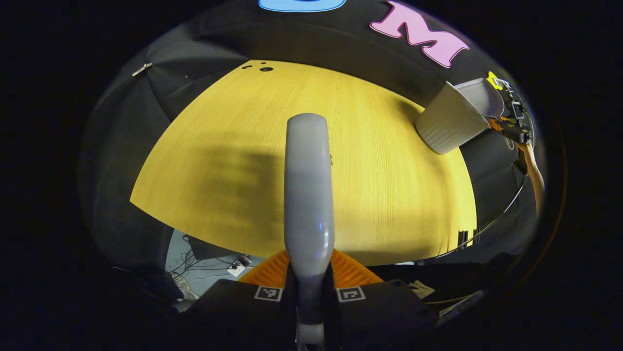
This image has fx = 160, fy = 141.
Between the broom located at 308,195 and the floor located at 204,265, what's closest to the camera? broom
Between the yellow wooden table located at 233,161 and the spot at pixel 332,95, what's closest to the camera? yellow wooden table located at 233,161
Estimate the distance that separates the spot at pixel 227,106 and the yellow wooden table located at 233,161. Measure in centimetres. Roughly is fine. 20
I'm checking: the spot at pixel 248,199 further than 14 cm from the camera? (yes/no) Yes
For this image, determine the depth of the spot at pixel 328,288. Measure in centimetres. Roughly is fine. 7
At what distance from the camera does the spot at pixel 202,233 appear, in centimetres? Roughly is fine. 20
